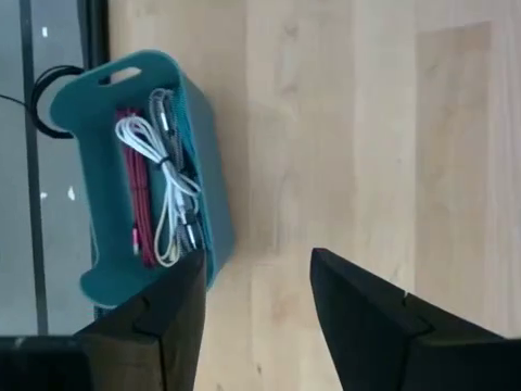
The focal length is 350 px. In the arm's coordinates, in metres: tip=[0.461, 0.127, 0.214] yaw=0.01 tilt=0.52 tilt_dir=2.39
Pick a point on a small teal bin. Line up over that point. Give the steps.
Small teal bin: at (87, 102)
Going straight down, the gripper lands at: (331, 220)
Error right in the image: about -0.217 m
Error up in the image: about 0.111 m
Image right, in the arm's axes = (cos(yaw), sin(yaw)) = (cos(0.01), sin(0.01)) = (1.000, 0.010)
Image up, in the arm's axes = (-sin(yaw), cos(yaw)) = (-0.010, 1.000)
Move = error right * image right + error up * image up = -0.217 * (1.000, 0.010) + 0.111 * (-0.010, 1.000) = (-0.218, 0.109) m
Target = tip + move = (0.461, 0.127) + (-0.218, 0.109) = (0.243, 0.236) m
Distance to move = sqrt((-0.218)^2 + 0.109^2) = 0.244 m
Lined up already (within 0.02 m)? 0.244 >= 0.02, so no
